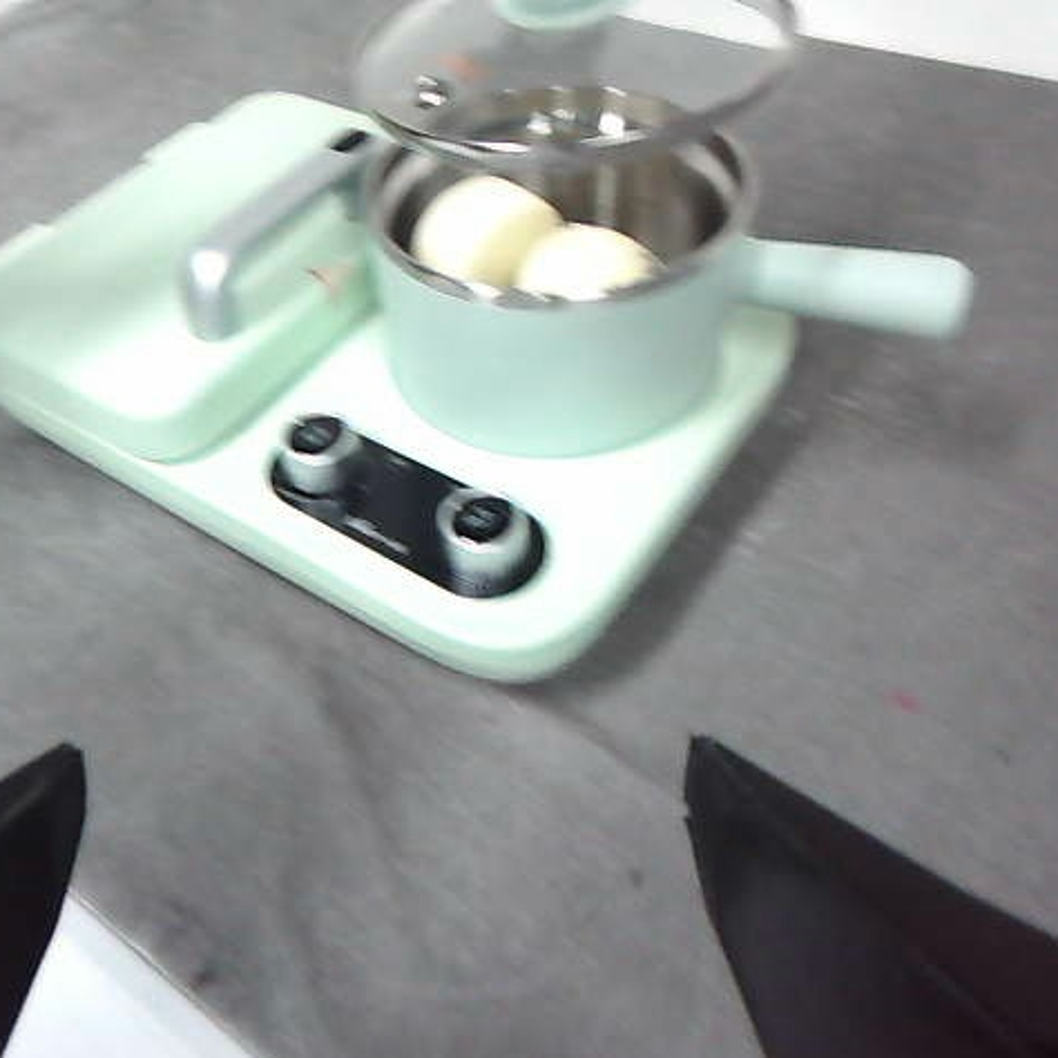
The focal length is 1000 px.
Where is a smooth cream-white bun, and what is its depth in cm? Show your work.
Pixel: (483, 224)
Edges: (437, 194), (521, 261)
Apparent span = √((521 - 437)² + (261 - 194)²) = 107 px
Physical span ≈ 4.6 cm
Distance from the camera = focal length · physical span / apparent span = 1000 · 4.6 / 107 = 43.0 cm
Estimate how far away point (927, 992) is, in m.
0.076
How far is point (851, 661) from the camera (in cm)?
41.3
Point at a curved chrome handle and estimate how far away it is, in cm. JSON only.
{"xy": [215, 262], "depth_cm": 44.1}
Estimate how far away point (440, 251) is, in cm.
42.8
